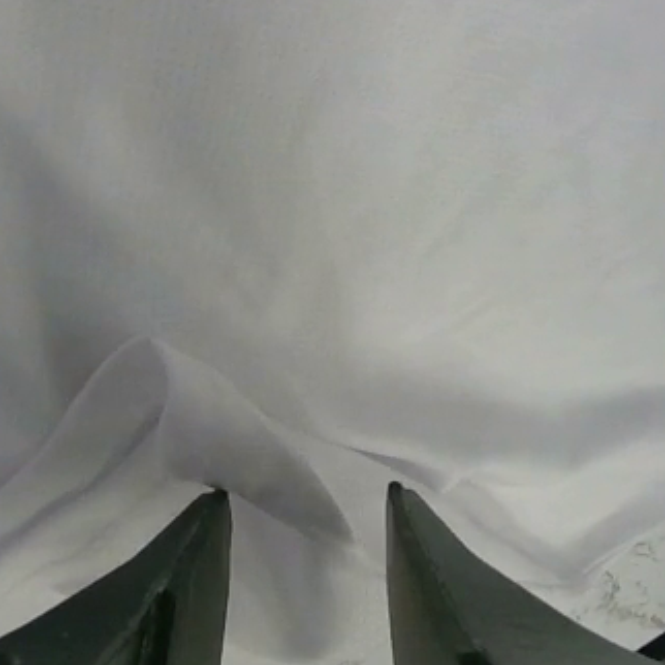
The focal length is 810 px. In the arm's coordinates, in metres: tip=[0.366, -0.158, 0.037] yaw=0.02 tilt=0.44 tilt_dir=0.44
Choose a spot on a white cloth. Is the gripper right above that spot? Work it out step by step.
White cloth: at (58, 215)
Where the gripper would land: (279, 464)
Offset right in the image: about -0.030 m
Offset up in the image: about 0.053 m
Image right, in the arm's axes = (cos(yaw), sin(yaw)) = (cos(0.02), sin(0.02)) = (1.000, 0.020)
Image up, in the arm's axes = (-sin(yaw), cos(yaw)) = (-0.020, 1.000)
Move = offset right * image right + offset up * image up = -0.030 * (1.000, 0.020) + 0.053 * (-0.020, 1.000) = (-0.031, 0.052) m
New position = tip + move = (0.366, -0.158) + (-0.031, 0.052) = (0.335, -0.106) m
Distance to move = sqrt((-0.031)^2 + 0.052^2) = 0.061 m
Lined up (within 0.02 m)? 0.061 >= 0.02, so no
